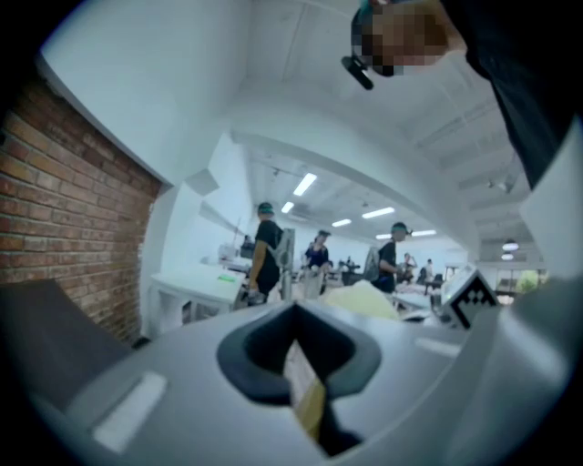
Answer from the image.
How far does point x=193, y=198 sit from point x=339, y=247?
a) 9.82 meters
b) 20.81 meters
c) 4.64 meters
d) 2.19 meters
c) 4.64 meters

Tell me if point x=193, y=198 is beyond 1.6 meters from the camera.
a) Yes
b) No
b) No

I need the actual distance from point x=181, y=278 to point x=341, y=249, not the on-screen one.
a) 4.78 meters
b) 2.98 meters
a) 4.78 meters

Hey, which is nearer the camera, point x=393, y=212 or point x=309, y=163?
a) point x=309, y=163
b) point x=393, y=212
a) point x=309, y=163

Of the two, point x=240, y=232 and point x=341, y=249, which one is farther back?
a) point x=240, y=232
b) point x=341, y=249
b) point x=341, y=249

Is point x=181, y=278 farther from the camera than point x=339, y=247?
a) Yes
b) No
b) No

